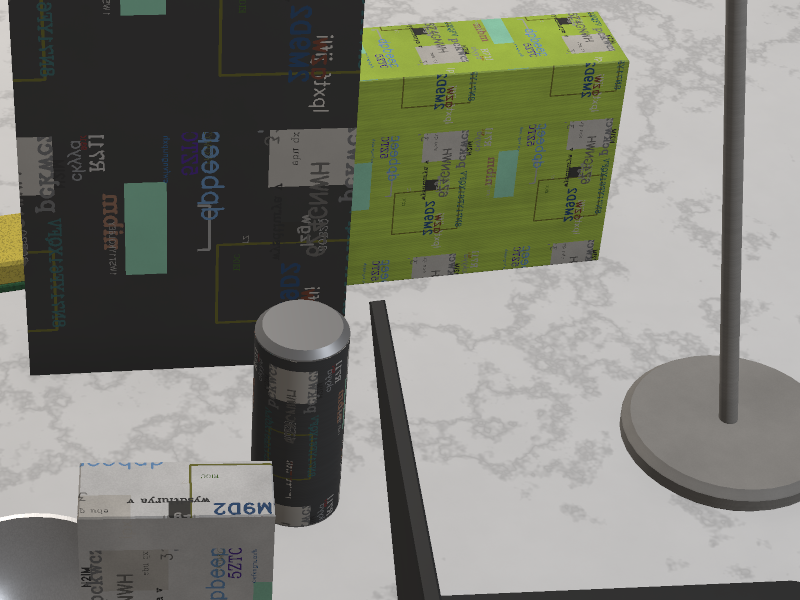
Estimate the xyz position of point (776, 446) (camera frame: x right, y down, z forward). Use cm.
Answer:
(23.1, 9.0, 123.6)

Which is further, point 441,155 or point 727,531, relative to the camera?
point 441,155

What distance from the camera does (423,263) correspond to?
4.490 ft

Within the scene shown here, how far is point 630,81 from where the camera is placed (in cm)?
160.0

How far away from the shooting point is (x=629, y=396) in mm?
1267

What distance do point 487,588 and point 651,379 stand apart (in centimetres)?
20.5

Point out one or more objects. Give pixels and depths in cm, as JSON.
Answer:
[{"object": "box", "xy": [483, 145], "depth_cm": 132.0}]

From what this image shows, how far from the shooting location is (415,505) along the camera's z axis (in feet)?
2.880

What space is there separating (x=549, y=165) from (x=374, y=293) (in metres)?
0.146

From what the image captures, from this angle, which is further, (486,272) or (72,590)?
(486,272)

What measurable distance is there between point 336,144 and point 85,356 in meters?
0.216

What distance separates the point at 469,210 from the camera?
1.350m

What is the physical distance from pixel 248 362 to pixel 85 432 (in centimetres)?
11.9

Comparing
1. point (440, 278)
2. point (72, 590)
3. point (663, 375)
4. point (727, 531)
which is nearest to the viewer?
point (72, 590)

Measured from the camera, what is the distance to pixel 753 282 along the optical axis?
1399mm

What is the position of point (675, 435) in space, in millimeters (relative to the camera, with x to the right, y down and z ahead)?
(169, 83, 1238)

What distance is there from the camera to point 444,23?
1329 millimetres

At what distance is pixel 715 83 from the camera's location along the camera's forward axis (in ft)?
5.271
